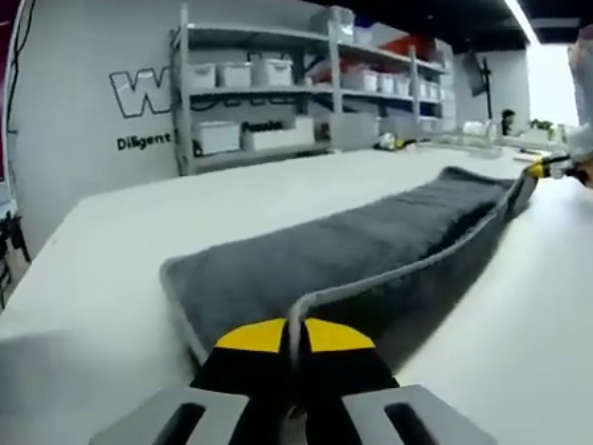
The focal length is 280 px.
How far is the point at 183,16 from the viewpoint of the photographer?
5.202ft

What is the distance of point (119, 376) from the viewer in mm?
156

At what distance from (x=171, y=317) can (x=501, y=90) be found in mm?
6576

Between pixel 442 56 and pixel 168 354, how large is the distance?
5605mm

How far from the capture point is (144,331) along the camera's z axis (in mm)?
211

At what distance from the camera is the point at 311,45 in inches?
103.95

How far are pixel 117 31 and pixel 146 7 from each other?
15.35 inches

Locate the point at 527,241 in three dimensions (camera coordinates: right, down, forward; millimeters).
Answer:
(324, 36, 296)

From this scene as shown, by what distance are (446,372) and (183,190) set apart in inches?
32.11

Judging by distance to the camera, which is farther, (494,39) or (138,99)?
(494,39)

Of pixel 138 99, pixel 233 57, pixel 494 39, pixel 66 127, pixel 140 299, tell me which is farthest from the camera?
pixel 494 39

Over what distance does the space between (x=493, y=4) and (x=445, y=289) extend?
15.818 feet

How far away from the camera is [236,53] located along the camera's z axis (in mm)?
2517

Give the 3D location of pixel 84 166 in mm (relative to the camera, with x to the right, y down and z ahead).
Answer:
(-1892, -452, 1941)

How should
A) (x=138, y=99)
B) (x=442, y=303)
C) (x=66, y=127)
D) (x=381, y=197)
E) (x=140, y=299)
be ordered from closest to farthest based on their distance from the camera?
(x=442, y=303)
(x=140, y=299)
(x=381, y=197)
(x=66, y=127)
(x=138, y=99)

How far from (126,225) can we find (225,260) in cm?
31.5

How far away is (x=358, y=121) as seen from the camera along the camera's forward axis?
256.6 centimetres

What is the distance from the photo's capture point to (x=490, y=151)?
3.419 ft

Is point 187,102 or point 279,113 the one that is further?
point 279,113

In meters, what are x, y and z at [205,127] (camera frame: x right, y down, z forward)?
(-0.764, -0.785, 2.182)

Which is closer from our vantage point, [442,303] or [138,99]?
[442,303]

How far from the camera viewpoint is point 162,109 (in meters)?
2.27

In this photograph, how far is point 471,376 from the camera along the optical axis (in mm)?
139
